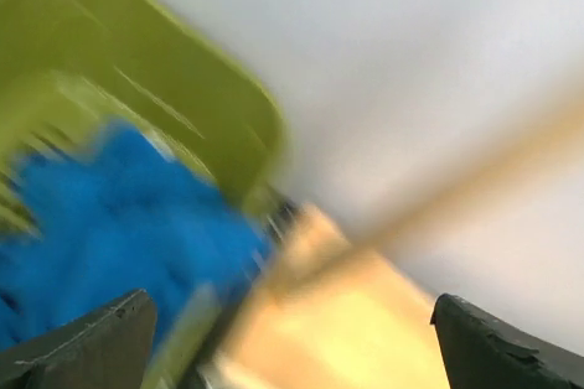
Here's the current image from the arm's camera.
Q1. how much further forward from fingertips to the blue fabric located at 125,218
[1] 15.8 inches [2] 4.3 inches [3] 2.2 inches [4] 8.2 inches
A1. 4

Q2. Which way should the end effector shift to line up with the blue fabric, left or right?
[1] left [2] right
A2. 1

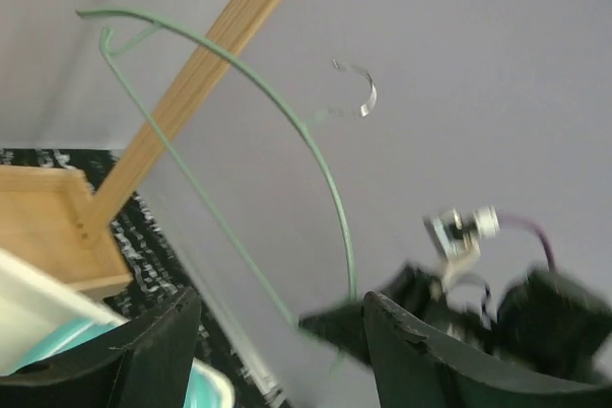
Q3. how much further forward from fingertips to the wooden rack post
[1] 16.2 inches [2] 3.7 inches [3] 7.8 inches [4] 33.9 inches
A3. 1

Q4. Which way should the end effector shift to line up with the wooden rack post, left or right?
[1] left [2] right
A4. 1

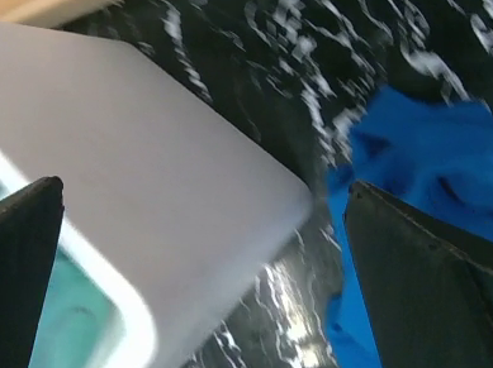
Q5. how much further forward from fingertips to the blue fabric located at 441,157
[1] 10.2 inches [2] 4.9 inches [3] 21.2 inches
A5. 2

Q6. Which way should the end effector shift to line up with the blue fabric located at 441,157, left or right?
[1] left [2] right
A6. 2

